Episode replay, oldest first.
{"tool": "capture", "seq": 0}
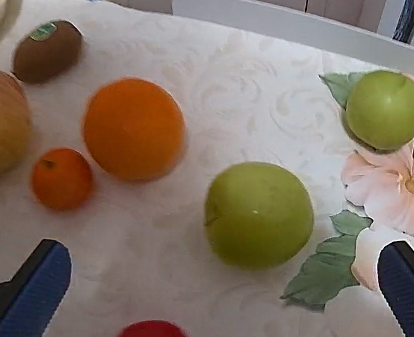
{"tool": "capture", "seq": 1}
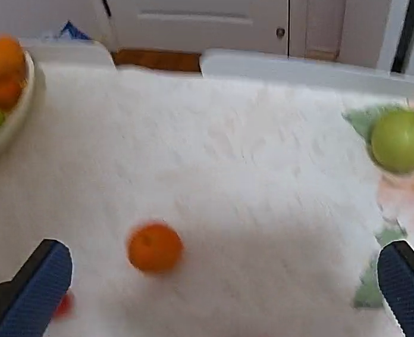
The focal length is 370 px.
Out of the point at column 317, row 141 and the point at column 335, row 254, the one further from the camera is the point at column 317, row 141.
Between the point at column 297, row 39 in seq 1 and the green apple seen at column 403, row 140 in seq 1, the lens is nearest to the green apple seen at column 403, row 140 in seq 1.
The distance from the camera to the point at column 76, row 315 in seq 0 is 176 mm.
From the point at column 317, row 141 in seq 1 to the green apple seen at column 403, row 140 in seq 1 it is 77 mm.
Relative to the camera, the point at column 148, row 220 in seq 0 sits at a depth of 206 mm.
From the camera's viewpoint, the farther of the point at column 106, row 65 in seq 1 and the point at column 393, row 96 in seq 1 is the point at column 106, row 65 in seq 1.
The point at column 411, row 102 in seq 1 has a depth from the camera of 289 mm.
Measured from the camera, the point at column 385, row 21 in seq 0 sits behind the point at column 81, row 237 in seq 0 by 89 mm.
